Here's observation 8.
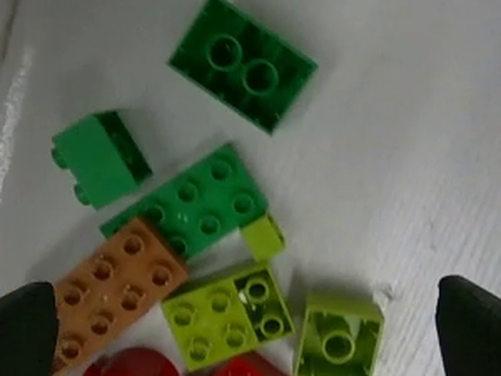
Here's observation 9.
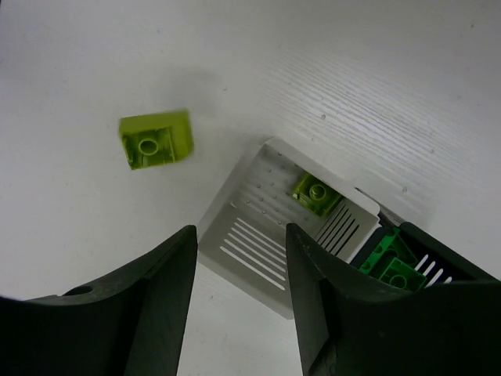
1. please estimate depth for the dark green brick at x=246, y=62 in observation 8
24.9 cm
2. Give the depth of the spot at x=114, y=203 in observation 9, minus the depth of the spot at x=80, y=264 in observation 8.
4.1 cm
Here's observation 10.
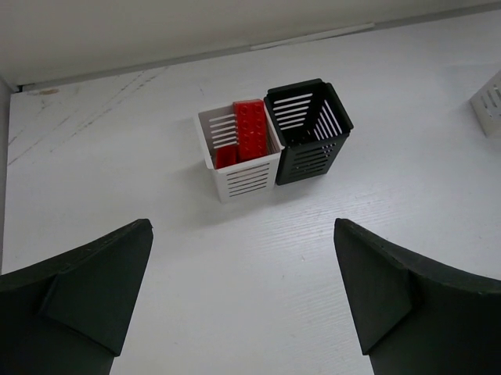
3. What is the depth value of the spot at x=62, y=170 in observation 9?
30.0 cm
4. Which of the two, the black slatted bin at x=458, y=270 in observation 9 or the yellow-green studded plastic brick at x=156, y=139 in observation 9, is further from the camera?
The yellow-green studded plastic brick
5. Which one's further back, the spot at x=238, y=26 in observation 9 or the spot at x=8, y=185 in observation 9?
The spot at x=8, y=185 in observation 9
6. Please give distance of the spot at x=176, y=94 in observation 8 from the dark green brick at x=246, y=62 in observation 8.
3.5 cm
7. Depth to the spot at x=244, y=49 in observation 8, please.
24.8 cm
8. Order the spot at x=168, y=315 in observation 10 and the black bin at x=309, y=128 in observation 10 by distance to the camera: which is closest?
The spot at x=168, y=315 in observation 10
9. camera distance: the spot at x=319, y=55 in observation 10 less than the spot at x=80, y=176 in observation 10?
No
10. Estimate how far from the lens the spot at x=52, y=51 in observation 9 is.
27.7 cm
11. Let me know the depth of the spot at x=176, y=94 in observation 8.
26.8 cm
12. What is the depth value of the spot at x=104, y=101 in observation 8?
26.9 cm
